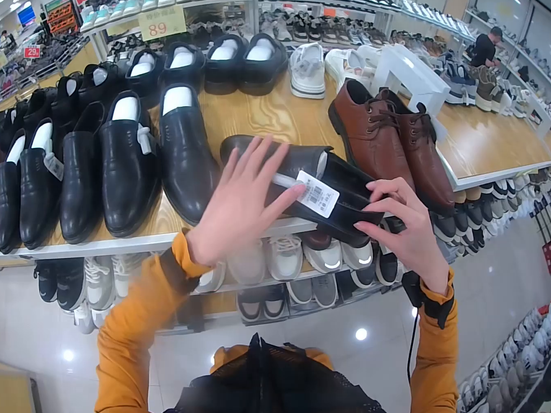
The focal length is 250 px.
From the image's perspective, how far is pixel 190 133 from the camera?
35.9 cm

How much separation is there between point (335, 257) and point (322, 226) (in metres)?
0.342

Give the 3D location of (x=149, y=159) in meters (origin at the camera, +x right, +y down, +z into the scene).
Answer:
(-0.209, -0.080, 0.377)

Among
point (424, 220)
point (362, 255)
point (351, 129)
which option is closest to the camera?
point (424, 220)

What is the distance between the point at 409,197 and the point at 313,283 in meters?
0.734

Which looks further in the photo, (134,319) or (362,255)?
(362,255)

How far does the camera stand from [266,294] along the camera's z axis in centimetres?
96.9

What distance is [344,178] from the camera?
0.367 metres

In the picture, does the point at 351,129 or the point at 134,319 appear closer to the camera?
the point at 134,319

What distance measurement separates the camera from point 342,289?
117.8 cm

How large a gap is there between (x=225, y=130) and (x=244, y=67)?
15.7cm

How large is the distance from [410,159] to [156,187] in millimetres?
440

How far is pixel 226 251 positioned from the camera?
11.10 inches

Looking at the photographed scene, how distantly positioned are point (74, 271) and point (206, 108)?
0.615m

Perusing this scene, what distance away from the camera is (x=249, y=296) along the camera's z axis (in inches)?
38.41

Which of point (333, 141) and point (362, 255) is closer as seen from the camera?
point (333, 141)

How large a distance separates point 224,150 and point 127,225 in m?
0.197

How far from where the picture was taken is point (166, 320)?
0.280m

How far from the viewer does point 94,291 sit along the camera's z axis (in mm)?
551

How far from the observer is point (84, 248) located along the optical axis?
0.310 m

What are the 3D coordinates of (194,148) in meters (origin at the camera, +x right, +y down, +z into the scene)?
(-0.122, -0.089, 0.361)

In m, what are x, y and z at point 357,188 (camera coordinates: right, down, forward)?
(0.121, -0.026, 0.356)

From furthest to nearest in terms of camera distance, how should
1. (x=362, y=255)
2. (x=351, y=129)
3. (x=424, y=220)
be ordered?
(x=362, y=255)
(x=351, y=129)
(x=424, y=220)
